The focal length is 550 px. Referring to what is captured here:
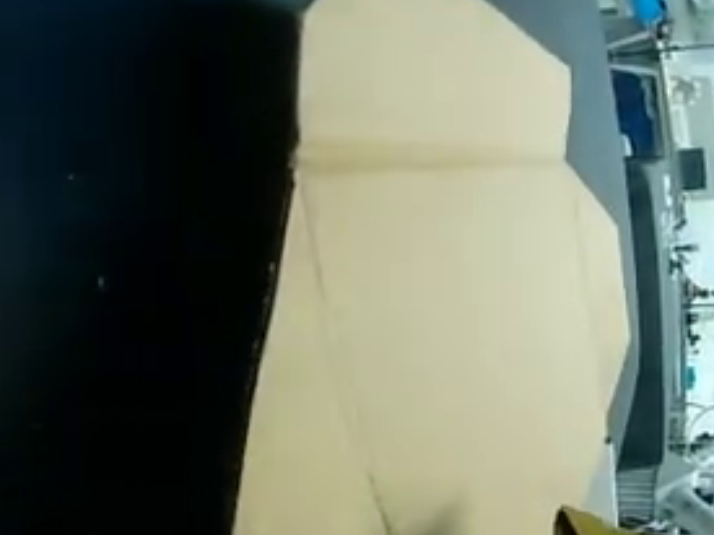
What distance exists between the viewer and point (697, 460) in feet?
5.577

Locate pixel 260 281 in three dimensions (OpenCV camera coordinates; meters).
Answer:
(-0.020, 0.003, 0.114)

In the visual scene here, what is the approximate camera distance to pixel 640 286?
1074mm

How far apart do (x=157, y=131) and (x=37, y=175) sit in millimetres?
26

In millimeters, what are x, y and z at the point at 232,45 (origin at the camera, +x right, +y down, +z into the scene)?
(-28, -48, 110)

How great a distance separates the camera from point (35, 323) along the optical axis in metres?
0.073

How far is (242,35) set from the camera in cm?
11.3

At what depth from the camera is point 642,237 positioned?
3.473 feet

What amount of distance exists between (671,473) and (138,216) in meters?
2.104

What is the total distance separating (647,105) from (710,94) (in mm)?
703

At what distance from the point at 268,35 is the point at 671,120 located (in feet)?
14.754

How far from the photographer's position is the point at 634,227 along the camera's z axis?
106.3 centimetres

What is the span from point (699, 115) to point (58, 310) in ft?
15.714

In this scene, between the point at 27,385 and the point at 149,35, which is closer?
the point at 27,385

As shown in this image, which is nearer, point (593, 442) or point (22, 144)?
point (22, 144)

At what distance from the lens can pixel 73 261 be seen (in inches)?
3.14

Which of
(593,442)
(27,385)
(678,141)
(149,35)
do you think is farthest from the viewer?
(678,141)

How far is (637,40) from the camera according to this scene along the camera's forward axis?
349.0 cm

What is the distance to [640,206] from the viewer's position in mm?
1047

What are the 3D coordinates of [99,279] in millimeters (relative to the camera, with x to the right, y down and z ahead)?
(-43, 1, 83)

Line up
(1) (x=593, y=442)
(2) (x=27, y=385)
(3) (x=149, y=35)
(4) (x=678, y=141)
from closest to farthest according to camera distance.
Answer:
(2) (x=27, y=385) → (3) (x=149, y=35) → (1) (x=593, y=442) → (4) (x=678, y=141)

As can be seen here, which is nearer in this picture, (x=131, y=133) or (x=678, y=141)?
(x=131, y=133)
